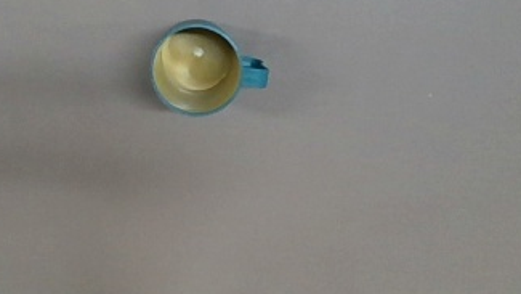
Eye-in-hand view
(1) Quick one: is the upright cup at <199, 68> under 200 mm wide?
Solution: yes
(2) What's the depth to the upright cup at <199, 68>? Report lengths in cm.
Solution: Approximately 63.5 cm.
